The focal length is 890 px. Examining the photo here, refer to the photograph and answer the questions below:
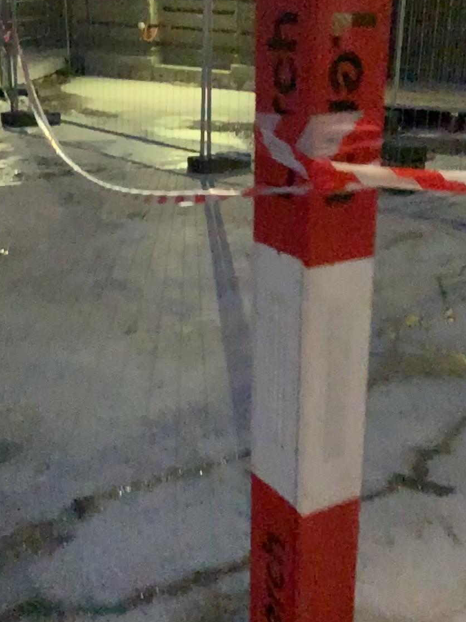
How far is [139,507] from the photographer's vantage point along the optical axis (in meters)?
2.72

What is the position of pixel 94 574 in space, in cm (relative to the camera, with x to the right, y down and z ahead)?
(-37, 71, 237)

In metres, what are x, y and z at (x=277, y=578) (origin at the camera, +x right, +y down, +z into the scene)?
(0.09, 0.55, 1.79)

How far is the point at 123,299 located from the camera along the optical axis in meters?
4.75

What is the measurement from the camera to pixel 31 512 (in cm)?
268

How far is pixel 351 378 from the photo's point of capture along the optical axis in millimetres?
1625

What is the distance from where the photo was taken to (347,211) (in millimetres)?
1507

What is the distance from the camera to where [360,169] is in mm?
1486

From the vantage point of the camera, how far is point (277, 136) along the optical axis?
1478 mm

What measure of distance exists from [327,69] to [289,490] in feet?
2.52

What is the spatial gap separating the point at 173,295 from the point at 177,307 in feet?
0.78

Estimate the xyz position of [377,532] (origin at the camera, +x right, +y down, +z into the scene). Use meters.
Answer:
(0.43, 0.66, 2.60)

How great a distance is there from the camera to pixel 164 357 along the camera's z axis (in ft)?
12.9

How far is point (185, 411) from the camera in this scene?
3390 millimetres
